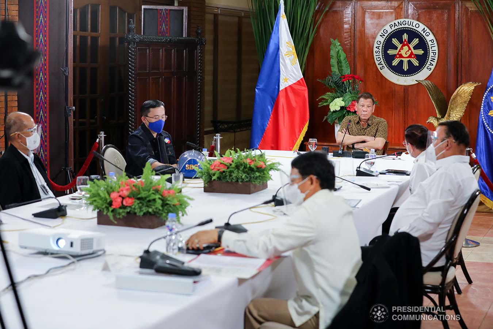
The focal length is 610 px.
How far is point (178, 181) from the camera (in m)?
3.48
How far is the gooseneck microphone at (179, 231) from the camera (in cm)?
289.6
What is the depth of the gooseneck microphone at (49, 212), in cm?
309.0
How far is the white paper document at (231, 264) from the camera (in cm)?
226.6
